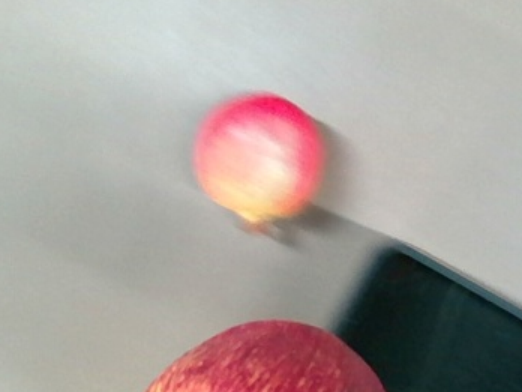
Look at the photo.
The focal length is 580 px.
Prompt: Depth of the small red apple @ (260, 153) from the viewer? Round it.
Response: About 34 cm.

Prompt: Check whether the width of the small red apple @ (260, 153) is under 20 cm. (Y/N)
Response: Y.

